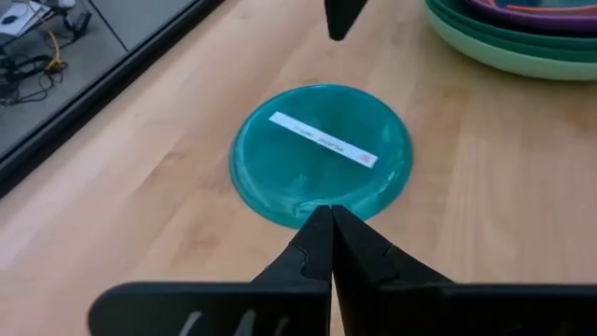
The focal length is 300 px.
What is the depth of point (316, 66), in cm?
32.7
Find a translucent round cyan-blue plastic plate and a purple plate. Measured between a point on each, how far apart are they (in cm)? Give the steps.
Translucent round cyan-blue plastic plate: at (293, 176), depth ≈ 23.6 cm
Purple plate: at (569, 19), depth ≈ 23.1 cm
Gap across the image ≈ 24.6 cm
Depth gap = 23.6 - 23.1 = 0.5 cm
Distance = sqrt(gap across the image^2 + depth gap^2) = sqrt(24.6^2 + 0.5^2) = 24.6 cm
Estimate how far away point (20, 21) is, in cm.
211.2
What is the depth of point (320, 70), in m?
0.322
